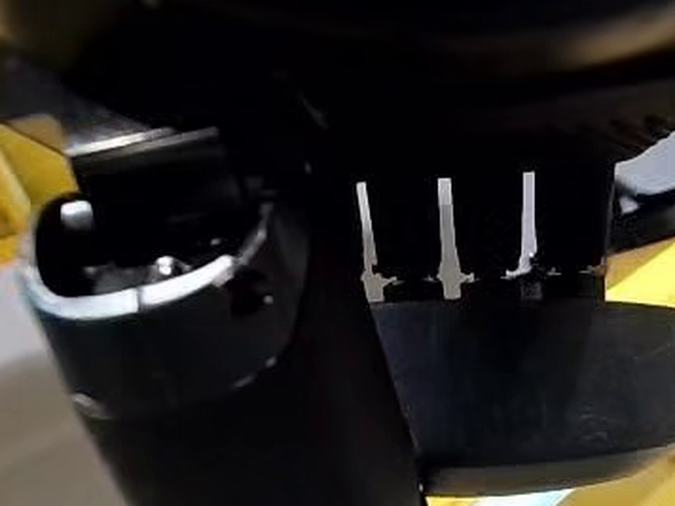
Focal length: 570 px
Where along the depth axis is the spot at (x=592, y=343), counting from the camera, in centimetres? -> Estimated at 8.5 centimetres.
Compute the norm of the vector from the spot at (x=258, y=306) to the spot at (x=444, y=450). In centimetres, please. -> 3.9 centimetres
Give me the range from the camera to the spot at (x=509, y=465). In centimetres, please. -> About 8.1 centimetres.
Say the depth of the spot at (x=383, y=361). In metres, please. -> Around 0.075 metres.
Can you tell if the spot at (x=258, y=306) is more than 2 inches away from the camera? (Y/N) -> Y.
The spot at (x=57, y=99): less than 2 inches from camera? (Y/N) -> N.
